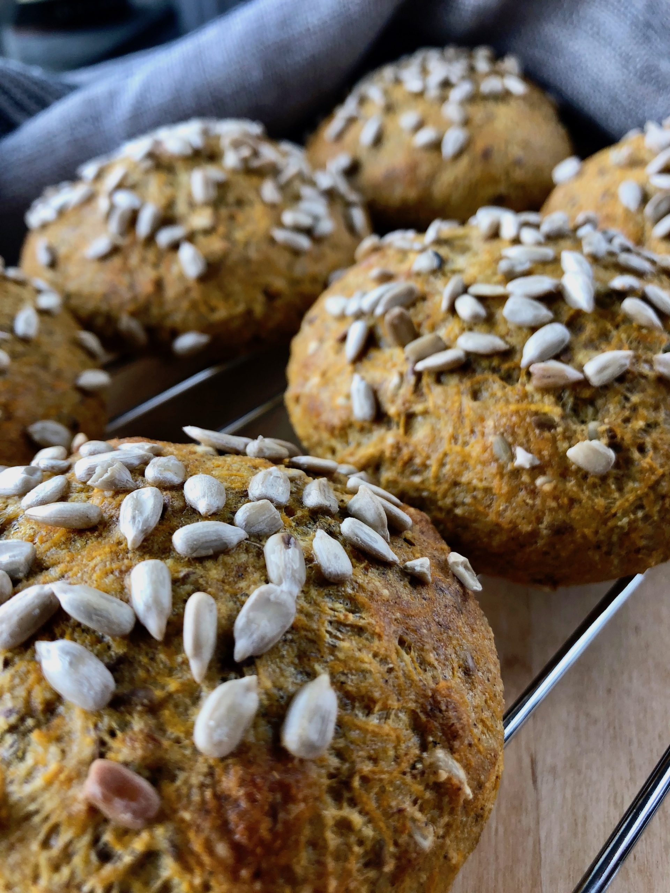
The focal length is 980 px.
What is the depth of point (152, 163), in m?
0.232
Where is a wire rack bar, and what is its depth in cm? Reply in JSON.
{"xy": [567, 654], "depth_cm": 17.2}
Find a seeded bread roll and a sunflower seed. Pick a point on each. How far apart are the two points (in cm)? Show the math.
Seeded bread roll: at (194, 238), depth ≈ 22.4 cm
Sunflower seed: at (152, 595), depth ≈ 12.8 cm
Offset across the image ≈ 6.8 cm
Depth offset = 22.4 - 12.8 = 9.6 cm
Total distance = √(offset across the image² + depth offset²) = √(6.8² + 9.6²) = 11.8 cm
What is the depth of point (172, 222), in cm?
22.6
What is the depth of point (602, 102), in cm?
25.7
